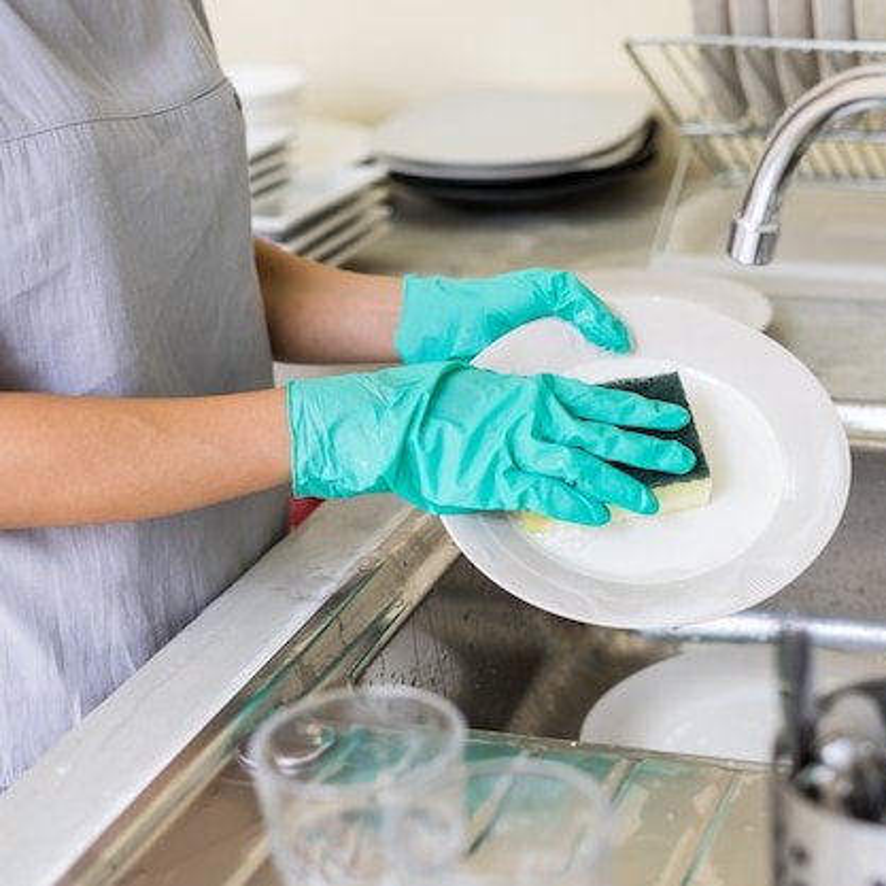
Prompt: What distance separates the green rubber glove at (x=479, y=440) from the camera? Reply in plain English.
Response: About 1.38 metres from the camera.

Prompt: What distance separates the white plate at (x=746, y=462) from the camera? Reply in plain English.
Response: About 1.46 metres from the camera.

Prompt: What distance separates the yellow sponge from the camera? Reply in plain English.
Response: About 1.42 metres from the camera.

